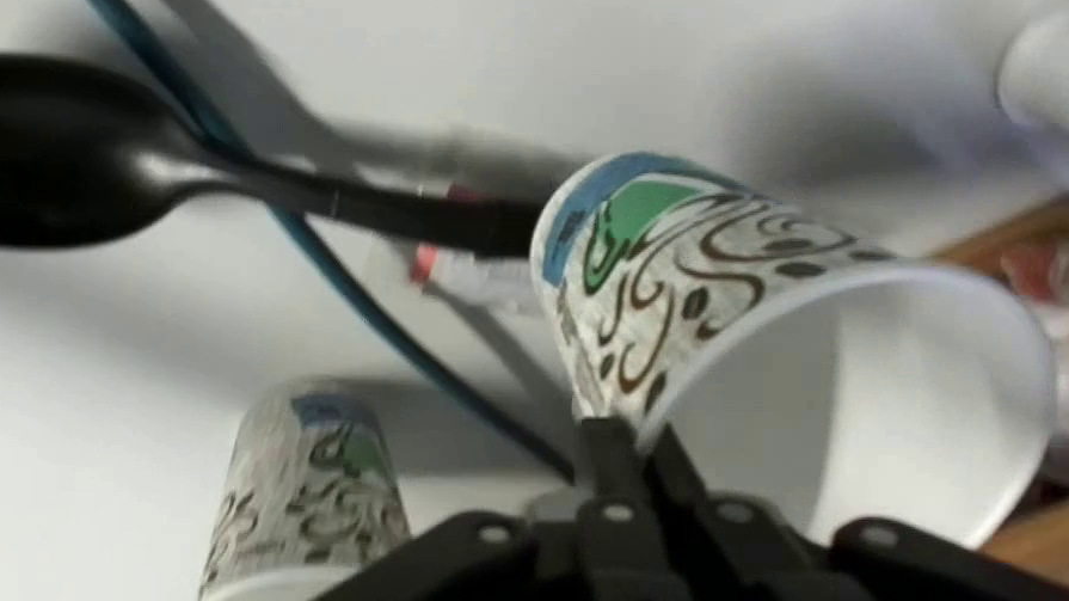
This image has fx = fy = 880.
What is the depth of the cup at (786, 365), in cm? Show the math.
Physical span: about 12.2 cm
Opposite edges: (533, 266), (1037, 463)
Span in pixels = sqrt((1037 - 533)^2 + (463 - 266)^2) = 541 px
Distance = focal length * physical span / span in pixels = 880 * 12.2 / 541 = 19.8 cm
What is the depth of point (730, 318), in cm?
14.5
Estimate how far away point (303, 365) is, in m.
0.36
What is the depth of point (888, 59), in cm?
31.1
